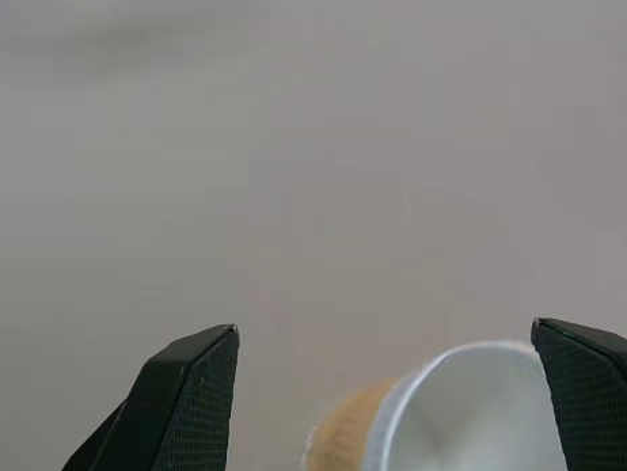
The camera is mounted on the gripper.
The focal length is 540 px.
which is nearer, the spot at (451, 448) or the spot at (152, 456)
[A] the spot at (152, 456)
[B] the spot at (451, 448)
[A] the spot at (152, 456)
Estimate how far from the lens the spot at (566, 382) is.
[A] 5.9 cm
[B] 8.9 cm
[B] 8.9 cm
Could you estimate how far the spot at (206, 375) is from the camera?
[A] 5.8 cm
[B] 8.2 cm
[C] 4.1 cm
[B] 8.2 cm
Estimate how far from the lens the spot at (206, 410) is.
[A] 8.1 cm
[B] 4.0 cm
[A] 8.1 cm
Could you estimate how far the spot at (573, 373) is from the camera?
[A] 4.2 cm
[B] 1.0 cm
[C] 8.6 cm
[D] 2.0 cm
[C] 8.6 cm
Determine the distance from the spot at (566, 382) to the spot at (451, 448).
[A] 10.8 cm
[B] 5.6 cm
[A] 10.8 cm
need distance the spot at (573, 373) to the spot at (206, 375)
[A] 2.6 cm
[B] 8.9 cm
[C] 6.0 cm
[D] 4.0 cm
[C] 6.0 cm
